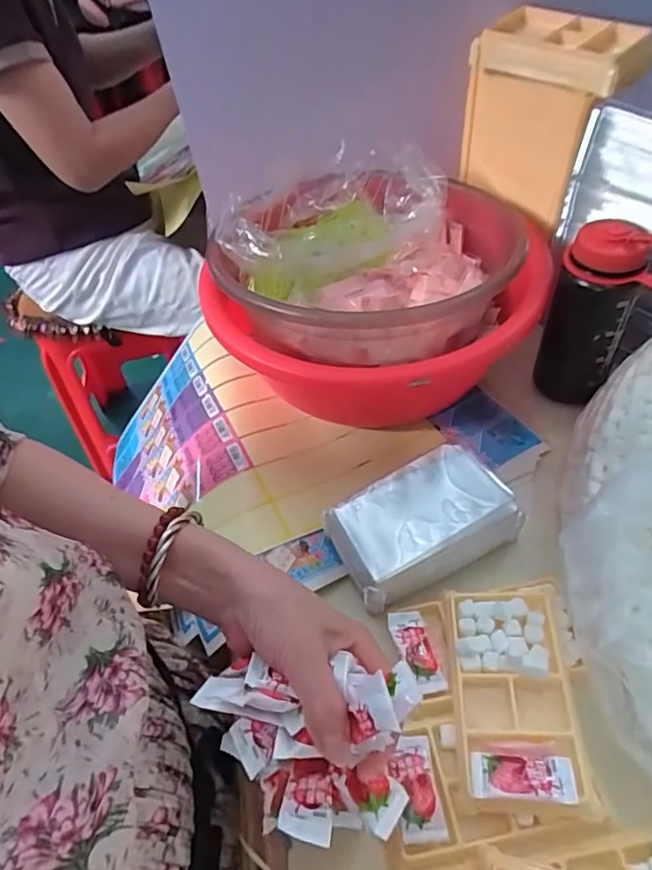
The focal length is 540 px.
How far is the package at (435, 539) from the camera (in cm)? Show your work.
Opposite edges: (345, 569), (503, 483)
Physical size ≈ 14.3 cm
Size in the image = √((503 − 345)² + (569 − 483)²) = 180 px
Depth = focal length × physical size ÷ size in the image = 540 × 14.3 ÷ 180 = 42.9 cm
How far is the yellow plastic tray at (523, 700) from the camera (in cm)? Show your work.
Opposite edges: (493, 591), (542, 813)
Physical size ≈ 15.0 cm
Size in the image = √((542 − 493)² + (813 − 591)²) = 227 px
Depth = focal length × physical size ÷ size in the image = 540 × 15.0 ÷ 227 = 35.7 cm
